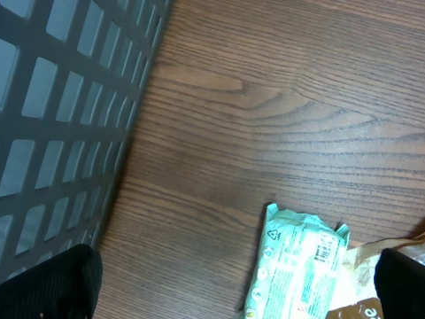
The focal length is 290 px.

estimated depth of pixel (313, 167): 10.7 inches
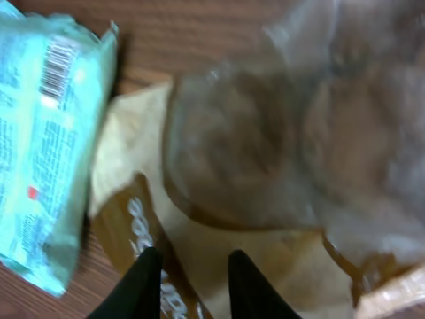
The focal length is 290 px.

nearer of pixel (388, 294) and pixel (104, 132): pixel (388, 294)
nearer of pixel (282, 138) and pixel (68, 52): pixel (282, 138)
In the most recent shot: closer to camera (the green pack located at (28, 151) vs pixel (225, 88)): pixel (225, 88)
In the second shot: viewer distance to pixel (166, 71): 5.0 inches
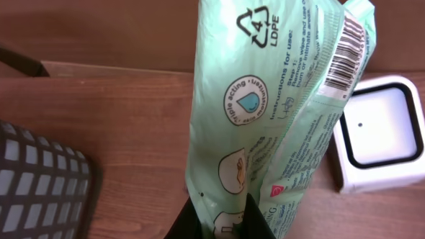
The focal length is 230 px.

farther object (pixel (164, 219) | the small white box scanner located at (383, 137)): pixel (164, 219)
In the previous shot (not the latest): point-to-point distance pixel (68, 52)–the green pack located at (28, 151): 1.9 inches
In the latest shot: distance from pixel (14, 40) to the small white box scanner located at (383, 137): 27.2 inches
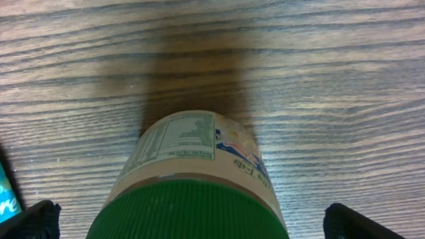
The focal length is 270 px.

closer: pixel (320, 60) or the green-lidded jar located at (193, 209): the green-lidded jar located at (193, 209)
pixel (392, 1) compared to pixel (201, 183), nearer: pixel (201, 183)
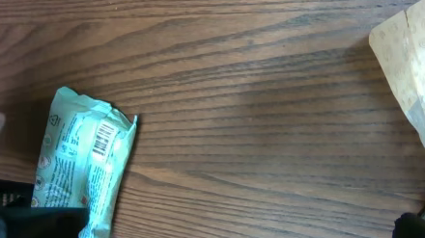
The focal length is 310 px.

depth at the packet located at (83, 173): 11.1 inches
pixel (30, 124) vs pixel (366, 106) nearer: pixel (366, 106)
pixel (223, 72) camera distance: 9.1 inches
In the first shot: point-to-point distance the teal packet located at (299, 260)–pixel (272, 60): 7.4 inches
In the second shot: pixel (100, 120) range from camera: 4.9 inches
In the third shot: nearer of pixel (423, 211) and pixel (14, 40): pixel (423, 211)
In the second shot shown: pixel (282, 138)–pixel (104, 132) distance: 3.1 inches
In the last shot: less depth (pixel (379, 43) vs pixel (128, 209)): pixel (379, 43)
